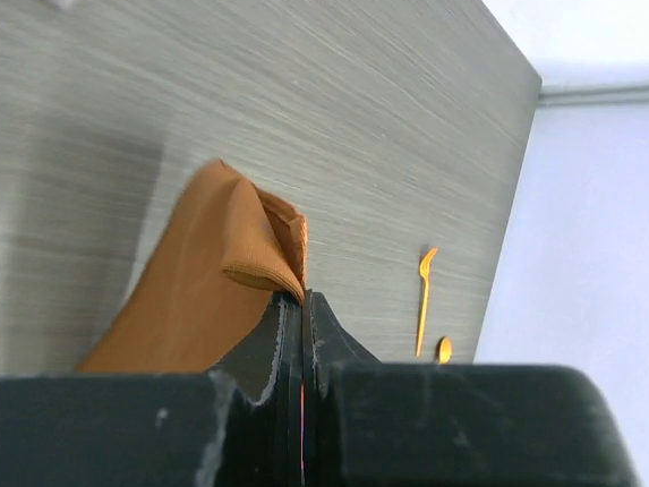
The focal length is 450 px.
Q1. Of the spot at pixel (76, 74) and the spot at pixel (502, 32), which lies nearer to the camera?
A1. The spot at pixel (76, 74), I think.

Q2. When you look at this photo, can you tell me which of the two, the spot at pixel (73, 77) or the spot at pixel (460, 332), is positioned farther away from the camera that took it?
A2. The spot at pixel (460, 332) is further.

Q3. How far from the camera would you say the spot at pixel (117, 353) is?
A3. It's roughly 33.0cm from the lens.

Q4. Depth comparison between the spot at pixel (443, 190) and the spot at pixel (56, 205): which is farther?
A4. I'd go with the spot at pixel (443, 190).

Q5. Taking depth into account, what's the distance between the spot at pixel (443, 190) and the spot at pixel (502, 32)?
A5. I get 29.1cm.

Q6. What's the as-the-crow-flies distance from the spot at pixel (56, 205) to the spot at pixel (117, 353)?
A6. About 11.9cm, straight-line.

